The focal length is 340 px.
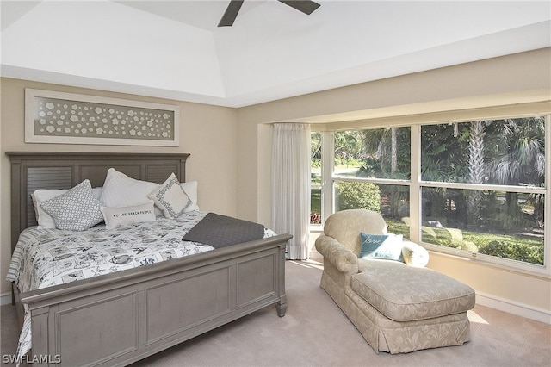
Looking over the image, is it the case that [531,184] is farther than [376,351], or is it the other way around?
[531,184]

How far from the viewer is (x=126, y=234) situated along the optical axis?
290 cm

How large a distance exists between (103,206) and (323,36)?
2687 mm

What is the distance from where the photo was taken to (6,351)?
2.50 m

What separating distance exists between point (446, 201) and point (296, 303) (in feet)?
6.65

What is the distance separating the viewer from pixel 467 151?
359 centimetres

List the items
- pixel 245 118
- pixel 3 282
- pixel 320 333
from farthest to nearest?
pixel 245 118 > pixel 3 282 > pixel 320 333

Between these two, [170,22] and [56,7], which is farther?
[170,22]

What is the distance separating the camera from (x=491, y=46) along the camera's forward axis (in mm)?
2281

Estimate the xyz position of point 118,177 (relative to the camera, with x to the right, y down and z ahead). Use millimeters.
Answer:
(-1725, -71, 3688)

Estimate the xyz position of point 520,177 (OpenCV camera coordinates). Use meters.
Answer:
(2.37, -0.05, 3.25)

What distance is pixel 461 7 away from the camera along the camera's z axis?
6.79ft

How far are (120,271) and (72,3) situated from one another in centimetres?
240

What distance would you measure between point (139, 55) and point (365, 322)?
3360 mm

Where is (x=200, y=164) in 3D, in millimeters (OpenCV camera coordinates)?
(-1080, -278, 4812)

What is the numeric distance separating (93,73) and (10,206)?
1.55 meters

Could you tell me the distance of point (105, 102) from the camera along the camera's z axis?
12.6 ft

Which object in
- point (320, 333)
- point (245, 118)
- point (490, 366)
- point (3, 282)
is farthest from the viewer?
point (245, 118)

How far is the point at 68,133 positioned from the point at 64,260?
6.53ft

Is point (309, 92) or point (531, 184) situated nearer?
point (531, 184)

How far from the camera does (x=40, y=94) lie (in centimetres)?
342

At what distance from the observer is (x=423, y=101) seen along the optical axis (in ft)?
9.60

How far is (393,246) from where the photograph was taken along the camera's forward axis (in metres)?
3.49
